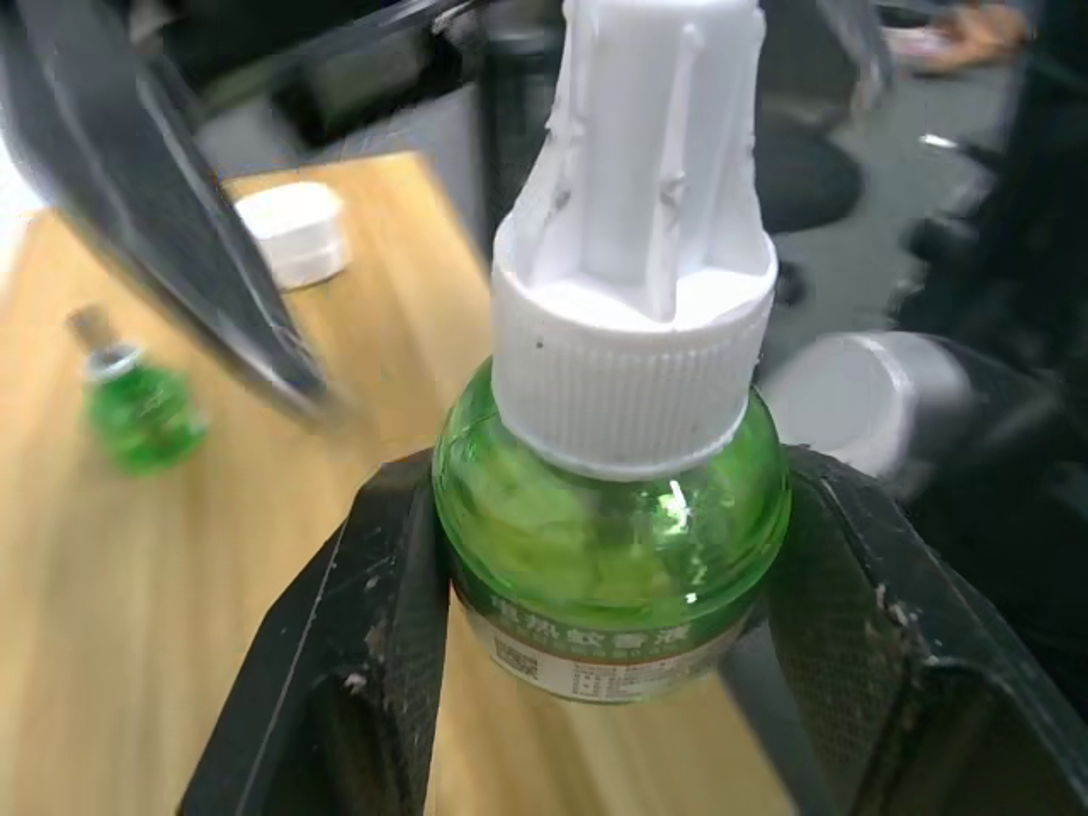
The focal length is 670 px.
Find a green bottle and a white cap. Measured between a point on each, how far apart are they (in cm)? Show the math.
Green bottle: at (614, 476), depth ≈ 6.2 cm
White cap: at (636, 264), depth ≈ 5.6 cm
Difference across the image ≈ 1.8 cm
Depth difference = 6.2 − 5.6 = 0.6 cm
Distance = √(difference across the image² + depth difference²) = √(1.8² + 0.6²) = 1.9 cm
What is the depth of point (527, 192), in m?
0.060
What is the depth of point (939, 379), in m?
0.302
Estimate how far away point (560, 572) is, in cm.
6.6
